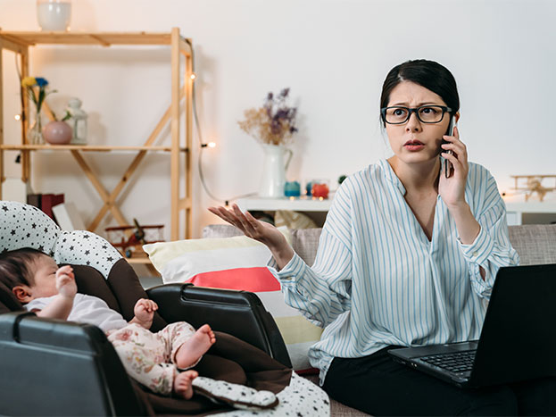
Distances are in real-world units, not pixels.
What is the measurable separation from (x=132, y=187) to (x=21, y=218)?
78.4 inches

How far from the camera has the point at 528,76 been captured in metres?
3.18

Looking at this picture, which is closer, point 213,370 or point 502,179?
point 213,370

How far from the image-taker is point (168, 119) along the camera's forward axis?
3314 mm

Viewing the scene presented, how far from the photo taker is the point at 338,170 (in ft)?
10.7

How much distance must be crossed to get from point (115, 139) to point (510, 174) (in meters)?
2.09

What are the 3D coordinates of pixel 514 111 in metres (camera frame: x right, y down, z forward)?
(1.21, -0.50, 3.19)

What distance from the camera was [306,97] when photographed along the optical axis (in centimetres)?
324

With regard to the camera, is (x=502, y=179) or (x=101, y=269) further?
(x=502, y=179)

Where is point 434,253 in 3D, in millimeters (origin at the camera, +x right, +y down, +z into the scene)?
(375, 107, 1493)

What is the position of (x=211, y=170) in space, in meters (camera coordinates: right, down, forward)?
(-0.36, -0.21, 3.34)

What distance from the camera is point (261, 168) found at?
3297 millimetres

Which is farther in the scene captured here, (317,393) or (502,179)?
(502,179)

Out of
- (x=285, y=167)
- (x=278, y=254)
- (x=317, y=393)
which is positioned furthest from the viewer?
(x=285, y=167)

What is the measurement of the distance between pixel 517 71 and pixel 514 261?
2.04 m

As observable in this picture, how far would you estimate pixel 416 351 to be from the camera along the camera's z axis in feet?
4.53

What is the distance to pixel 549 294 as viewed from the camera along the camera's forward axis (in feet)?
3.74

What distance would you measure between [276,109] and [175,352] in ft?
7.14

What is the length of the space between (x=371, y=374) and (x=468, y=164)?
23.5 inches

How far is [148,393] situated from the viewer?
40.8 inches

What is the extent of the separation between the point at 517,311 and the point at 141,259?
7.16 ft

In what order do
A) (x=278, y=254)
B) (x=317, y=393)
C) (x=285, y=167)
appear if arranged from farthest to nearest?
(x=285, y=167)
(x=278, y=254)
(x=317, y=393)

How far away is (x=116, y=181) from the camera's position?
338 cm
